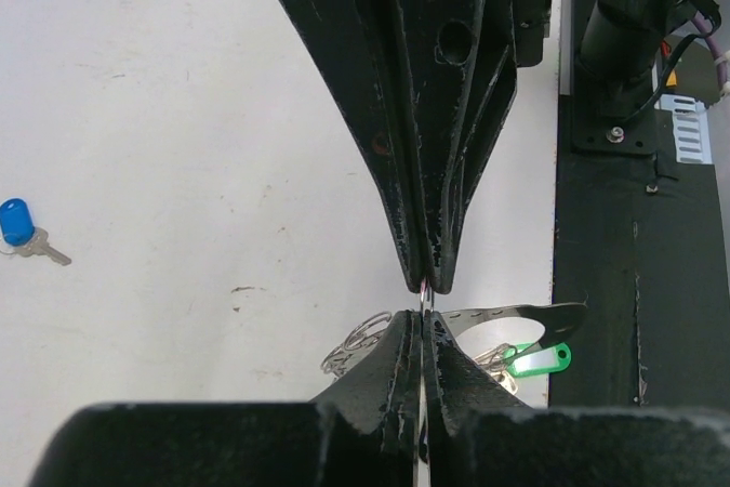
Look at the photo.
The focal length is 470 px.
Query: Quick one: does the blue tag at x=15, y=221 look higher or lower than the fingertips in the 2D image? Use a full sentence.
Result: The blue tag at x=15, y=221 is higher in the 2D image.
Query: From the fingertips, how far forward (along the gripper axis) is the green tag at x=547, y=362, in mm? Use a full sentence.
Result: The remaining forward travel before the fingers are even with the green tag at x=547, y=362 is 78 mm.
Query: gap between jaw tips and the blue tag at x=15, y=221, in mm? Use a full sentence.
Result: From the fingertips, the distance to the blue tag at x=15, y=221 comes to 404 mm.
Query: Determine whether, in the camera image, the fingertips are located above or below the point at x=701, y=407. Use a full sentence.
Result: The fingertips appear above the point at x=701, y=407 in the camera image.
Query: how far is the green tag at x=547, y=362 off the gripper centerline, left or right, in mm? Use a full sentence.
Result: Seen from the wrist camera, the green tag at x=547, y=362 is offset from the fingertips by 86 mm to the right.
